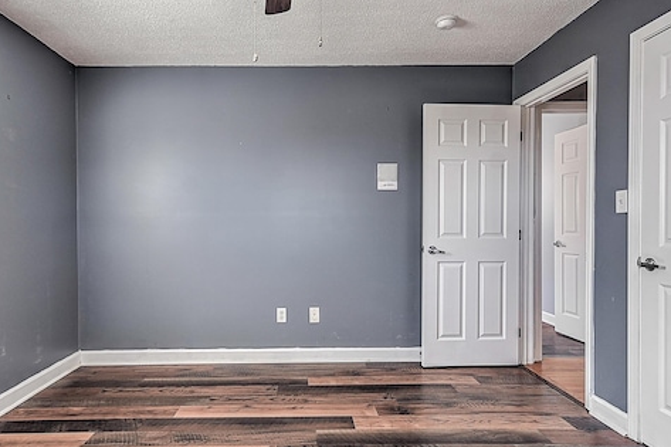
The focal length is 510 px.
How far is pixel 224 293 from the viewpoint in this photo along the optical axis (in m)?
4.08

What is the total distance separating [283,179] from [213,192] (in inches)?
22.4

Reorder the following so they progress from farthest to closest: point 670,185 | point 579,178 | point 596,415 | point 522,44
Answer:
point 579,178
point 522,44
point 596,415
point 670,185

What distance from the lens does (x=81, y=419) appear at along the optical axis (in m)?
2.86

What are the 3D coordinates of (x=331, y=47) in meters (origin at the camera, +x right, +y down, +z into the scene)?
(-0.04, -1.26, 3.70)

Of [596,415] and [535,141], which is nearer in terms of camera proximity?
[596,415]

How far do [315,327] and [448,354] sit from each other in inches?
41.5

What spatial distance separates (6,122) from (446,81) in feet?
10.4

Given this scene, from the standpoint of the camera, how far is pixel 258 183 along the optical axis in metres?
4.11

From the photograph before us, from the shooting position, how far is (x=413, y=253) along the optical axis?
165 inches

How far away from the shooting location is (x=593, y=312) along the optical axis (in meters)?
3.09

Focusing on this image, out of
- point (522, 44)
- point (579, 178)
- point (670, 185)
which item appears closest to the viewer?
point (670, 185)

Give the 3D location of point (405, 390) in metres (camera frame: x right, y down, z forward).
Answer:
(0.46, 1.11, 3.44)

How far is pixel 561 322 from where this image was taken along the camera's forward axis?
5419 mm

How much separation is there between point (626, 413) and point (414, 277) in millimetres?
1756

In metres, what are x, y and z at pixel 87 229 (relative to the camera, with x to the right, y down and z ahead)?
(-1.99, 0.05, 4.00)

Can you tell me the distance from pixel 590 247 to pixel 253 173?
8.00 feet

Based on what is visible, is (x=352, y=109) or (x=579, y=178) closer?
(x=352, y=109)

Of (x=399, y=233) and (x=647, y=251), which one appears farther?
(x=399, y=233)

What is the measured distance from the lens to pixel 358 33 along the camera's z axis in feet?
11.2

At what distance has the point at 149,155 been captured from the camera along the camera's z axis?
4036mm

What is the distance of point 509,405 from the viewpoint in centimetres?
321

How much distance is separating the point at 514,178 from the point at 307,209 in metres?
1.62
